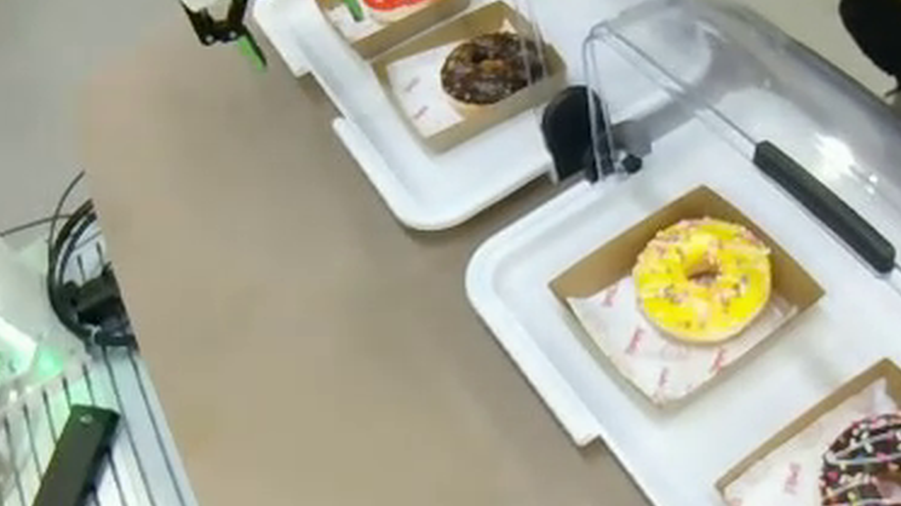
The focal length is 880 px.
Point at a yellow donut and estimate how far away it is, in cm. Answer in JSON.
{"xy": [701, 274], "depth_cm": 58.8}
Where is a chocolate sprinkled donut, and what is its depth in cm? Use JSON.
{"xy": [497, 64], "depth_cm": 75.7}
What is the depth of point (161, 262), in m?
0.763
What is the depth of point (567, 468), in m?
0.571
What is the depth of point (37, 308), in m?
0.922
